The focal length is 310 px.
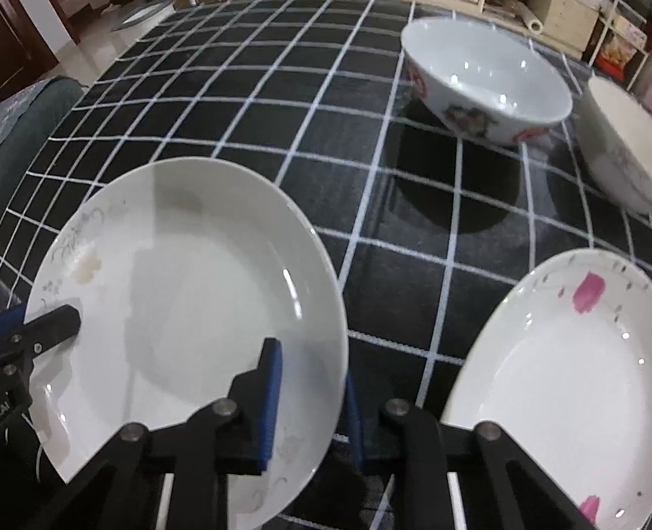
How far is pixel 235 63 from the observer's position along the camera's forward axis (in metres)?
0.223

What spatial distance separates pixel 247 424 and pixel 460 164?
0.571ft

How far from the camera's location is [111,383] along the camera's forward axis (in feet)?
0.407

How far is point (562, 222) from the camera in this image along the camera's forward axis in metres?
0.151

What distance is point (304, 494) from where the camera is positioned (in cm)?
10.9

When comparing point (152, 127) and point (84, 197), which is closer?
point (84, 197)

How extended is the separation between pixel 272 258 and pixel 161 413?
9.2 centimetres

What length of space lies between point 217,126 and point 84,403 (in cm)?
19.5

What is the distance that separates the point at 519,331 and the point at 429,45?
0.584ft

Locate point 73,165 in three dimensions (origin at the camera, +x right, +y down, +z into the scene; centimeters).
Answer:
(-22.2, -9.0, 19.6)

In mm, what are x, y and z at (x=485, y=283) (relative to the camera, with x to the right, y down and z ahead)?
(81, 9, 141)

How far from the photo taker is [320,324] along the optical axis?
115 millimetres

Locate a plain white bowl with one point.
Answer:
[626, 152]

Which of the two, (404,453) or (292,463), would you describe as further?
(292,463)

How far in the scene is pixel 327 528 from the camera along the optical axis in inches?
4.00

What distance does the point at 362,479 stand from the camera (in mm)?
111

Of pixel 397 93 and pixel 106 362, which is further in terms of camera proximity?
pixel 397 93

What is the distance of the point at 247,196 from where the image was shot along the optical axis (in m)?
0.132
